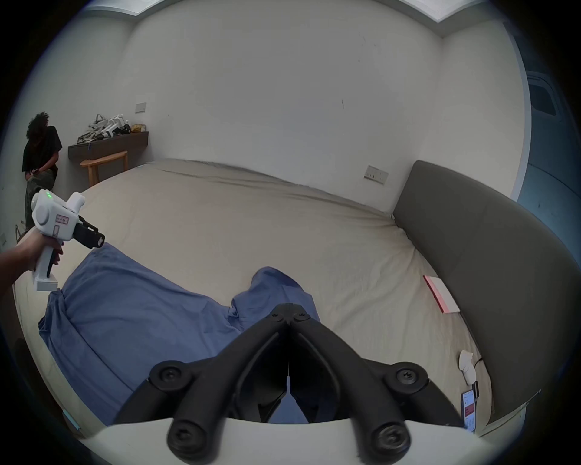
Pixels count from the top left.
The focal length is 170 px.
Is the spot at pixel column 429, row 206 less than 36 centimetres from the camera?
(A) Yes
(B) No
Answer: (B)
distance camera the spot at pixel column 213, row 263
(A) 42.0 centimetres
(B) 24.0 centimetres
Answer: (A)
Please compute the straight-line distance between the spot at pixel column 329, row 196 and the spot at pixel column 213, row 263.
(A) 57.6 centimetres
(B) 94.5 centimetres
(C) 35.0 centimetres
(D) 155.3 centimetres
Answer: (B)
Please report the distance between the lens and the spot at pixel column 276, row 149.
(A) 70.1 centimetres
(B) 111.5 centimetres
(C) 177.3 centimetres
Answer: (B)
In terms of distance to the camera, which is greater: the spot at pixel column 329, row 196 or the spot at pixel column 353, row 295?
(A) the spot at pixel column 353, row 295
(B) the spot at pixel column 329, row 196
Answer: (B)
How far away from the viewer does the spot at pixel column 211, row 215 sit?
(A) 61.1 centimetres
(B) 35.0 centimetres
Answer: (A)
